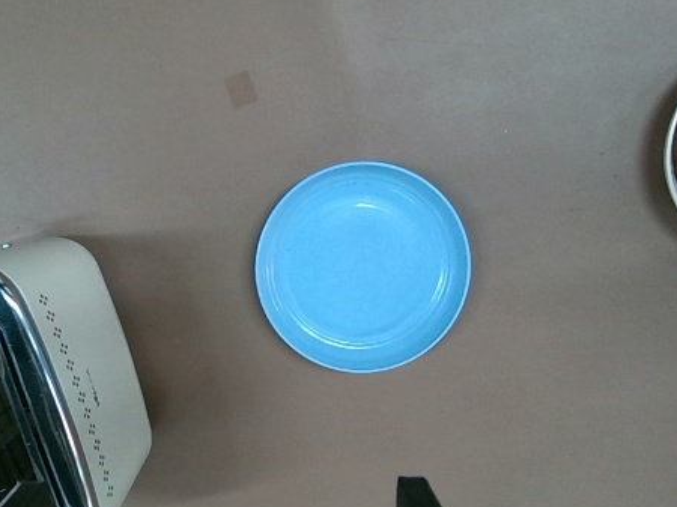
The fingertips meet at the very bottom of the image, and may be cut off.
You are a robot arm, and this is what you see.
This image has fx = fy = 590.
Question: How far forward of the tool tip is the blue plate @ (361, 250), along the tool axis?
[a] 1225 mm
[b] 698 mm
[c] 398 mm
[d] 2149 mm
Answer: c

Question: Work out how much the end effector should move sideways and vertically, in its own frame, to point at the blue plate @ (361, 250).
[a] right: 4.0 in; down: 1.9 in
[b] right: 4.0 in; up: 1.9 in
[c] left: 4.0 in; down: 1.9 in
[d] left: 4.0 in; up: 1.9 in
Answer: b

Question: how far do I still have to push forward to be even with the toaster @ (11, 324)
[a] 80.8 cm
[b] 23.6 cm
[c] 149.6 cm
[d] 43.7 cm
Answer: b

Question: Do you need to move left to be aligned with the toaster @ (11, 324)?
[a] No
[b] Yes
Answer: b

